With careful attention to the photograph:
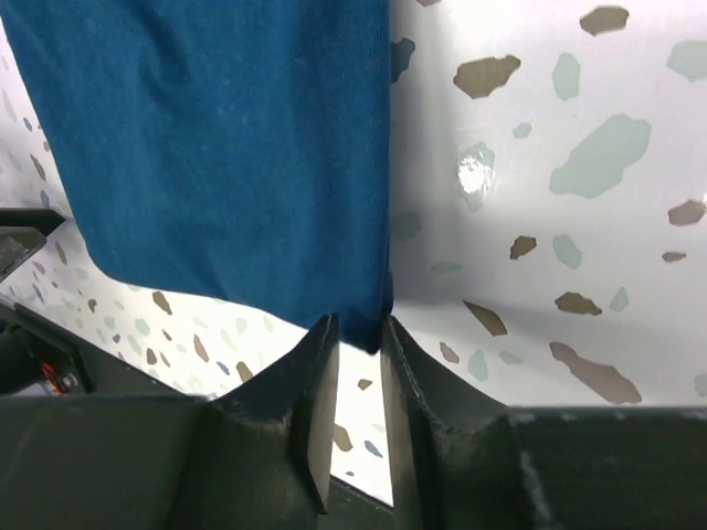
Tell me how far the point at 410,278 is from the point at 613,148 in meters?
0.081

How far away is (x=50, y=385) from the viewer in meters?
0.460

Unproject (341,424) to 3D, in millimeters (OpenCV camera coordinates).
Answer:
(-11, 81, 231)

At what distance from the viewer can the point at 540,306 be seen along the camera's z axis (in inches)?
5.69

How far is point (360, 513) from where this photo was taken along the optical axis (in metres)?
0.255

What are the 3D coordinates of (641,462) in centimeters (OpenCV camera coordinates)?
(2.0, 1.4, 3.1)

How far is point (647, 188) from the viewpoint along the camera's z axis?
11.5 cm

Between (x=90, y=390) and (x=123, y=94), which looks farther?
(x=90, y=390)

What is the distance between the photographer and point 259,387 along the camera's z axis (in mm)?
83

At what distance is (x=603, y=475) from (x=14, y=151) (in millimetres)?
409

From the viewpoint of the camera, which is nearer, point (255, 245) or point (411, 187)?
point (411, 187)

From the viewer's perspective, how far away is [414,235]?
0.527 feet

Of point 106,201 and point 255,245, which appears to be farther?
point 106,201

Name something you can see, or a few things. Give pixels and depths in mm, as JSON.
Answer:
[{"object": "navy t-shirt", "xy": [221, 144], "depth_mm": 181}]

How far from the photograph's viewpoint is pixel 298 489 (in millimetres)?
67

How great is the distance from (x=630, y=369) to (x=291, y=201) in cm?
13.3

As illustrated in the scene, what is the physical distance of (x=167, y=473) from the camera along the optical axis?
3.1 centimetres

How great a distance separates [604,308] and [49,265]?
41.9 cm
